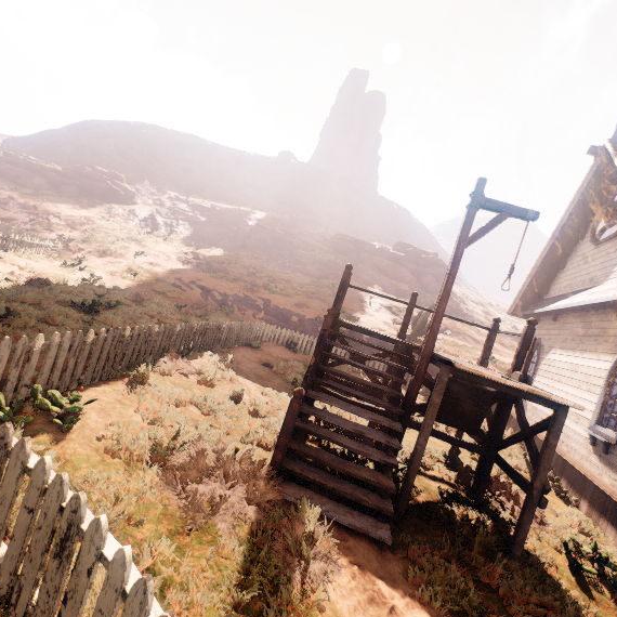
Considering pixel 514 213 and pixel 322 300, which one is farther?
pixel 322 300

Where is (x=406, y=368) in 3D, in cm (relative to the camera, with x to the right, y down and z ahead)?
(175, 106, 637)

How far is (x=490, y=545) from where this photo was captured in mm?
4830

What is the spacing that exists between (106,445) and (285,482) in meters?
2.44

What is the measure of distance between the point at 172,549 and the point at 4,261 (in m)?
18.1

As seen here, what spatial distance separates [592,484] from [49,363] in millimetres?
11113

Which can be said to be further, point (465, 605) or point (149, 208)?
point (149, 208)

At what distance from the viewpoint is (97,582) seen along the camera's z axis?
2.78 meters

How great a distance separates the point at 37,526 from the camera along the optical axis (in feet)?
7.63

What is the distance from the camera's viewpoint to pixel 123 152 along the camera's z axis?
54.8 meters

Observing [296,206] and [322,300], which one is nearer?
[322,300]

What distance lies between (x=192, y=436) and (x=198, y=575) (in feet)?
6.58

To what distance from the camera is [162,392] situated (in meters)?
6.84

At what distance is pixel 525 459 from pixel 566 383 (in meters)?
2.64

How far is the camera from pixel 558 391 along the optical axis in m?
11.0

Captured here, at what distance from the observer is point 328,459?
196 inches

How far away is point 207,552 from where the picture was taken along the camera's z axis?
10.9 ft

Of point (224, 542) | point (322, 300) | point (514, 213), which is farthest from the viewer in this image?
point (322, 300)

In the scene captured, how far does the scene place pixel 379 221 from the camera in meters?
71.4

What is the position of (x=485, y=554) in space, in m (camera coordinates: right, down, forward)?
(2.33, 3.25, 4.83)

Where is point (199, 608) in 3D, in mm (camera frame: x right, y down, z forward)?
(-884, 2406, 2859)

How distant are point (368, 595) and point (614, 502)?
6.78 meters

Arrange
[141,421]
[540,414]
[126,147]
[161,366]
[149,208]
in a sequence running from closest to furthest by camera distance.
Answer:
[141,421], [161,366], [540,414], [149,208], [126,147]
